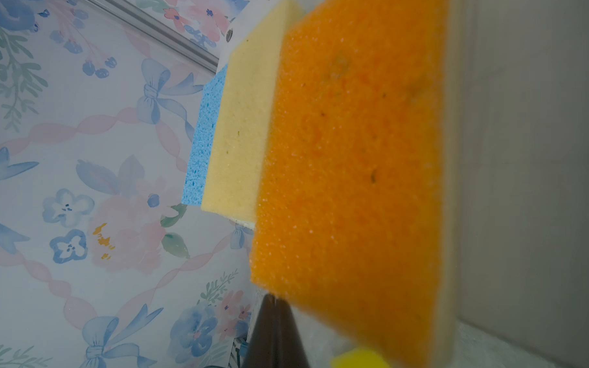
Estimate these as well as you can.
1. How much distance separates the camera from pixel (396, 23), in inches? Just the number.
2.7
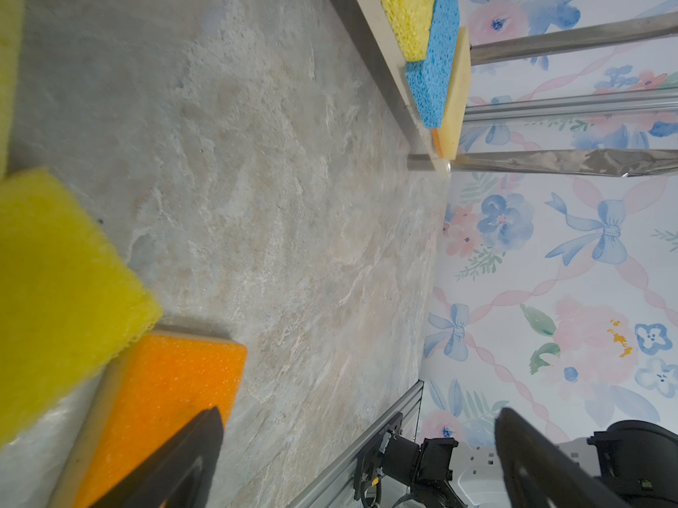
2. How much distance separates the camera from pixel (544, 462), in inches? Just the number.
2.6
